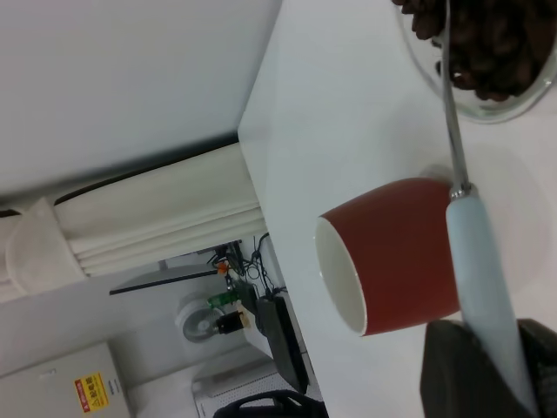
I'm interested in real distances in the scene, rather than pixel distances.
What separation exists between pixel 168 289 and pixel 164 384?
51.6 centimetres

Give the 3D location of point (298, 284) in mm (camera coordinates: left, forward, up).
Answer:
(-39, 845, -112)

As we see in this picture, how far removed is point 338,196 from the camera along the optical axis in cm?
55.2

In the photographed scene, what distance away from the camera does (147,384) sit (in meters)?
2.883

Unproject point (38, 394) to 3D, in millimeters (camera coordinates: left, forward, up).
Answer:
(1196, 2713, -915)

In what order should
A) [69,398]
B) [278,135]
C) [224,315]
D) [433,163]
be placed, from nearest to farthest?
[433,163]
[278,135]
[224,315]
[69,398]

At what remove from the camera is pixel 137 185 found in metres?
0.920

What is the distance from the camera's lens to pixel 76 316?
2807mm

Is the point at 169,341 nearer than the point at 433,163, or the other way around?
the point at 433,163

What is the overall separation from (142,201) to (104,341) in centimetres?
215.2

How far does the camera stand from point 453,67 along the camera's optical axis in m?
0.178

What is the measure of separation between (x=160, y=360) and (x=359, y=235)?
279.7cm

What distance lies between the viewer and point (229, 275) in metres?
2.458

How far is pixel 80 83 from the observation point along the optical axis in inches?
23.75

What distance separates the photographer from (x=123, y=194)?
0.914 meters

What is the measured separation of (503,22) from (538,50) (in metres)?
0.017

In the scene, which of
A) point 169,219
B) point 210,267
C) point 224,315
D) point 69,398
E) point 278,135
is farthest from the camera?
point 69,398

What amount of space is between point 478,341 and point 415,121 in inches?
10.75

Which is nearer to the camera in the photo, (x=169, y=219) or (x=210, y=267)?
(x=169, y=219)

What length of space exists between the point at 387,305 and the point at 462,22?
0.177 m

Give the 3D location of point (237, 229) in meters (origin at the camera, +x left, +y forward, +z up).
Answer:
(0.068, 0.968, -0.028)

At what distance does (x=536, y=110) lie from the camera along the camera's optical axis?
25.8cm

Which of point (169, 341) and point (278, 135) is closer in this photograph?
point (278, 135)
